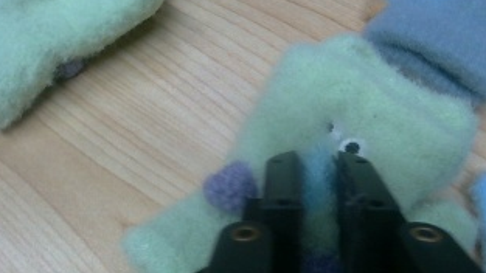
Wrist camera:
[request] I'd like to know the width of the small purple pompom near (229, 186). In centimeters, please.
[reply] Around 1.3 centimetres
